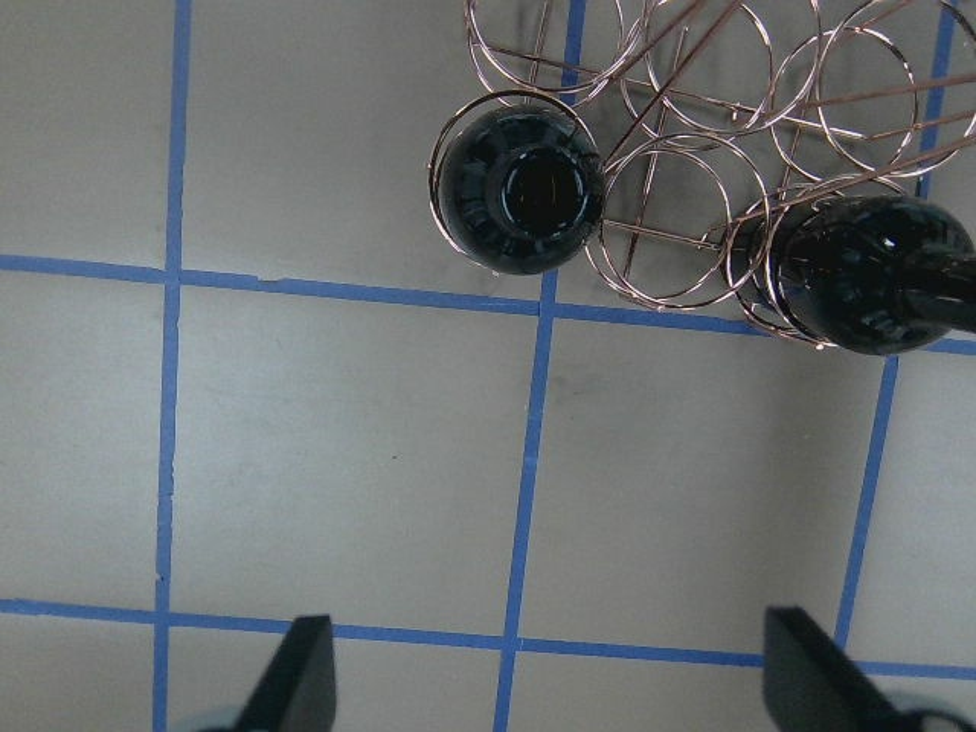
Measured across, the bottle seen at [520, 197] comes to 68 mm.
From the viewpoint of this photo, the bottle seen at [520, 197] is 201 mm away.
